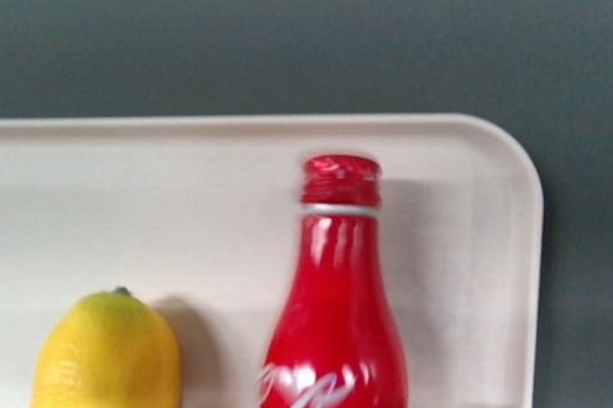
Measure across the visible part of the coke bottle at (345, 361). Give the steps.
True span ≈ 4.6 cm
Endpoints: (265, 361), (403, 361)
Span in the image = 403 - 265 = 138 px
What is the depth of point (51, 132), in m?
0.23
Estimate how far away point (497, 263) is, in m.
0.19
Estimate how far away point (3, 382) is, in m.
0.23
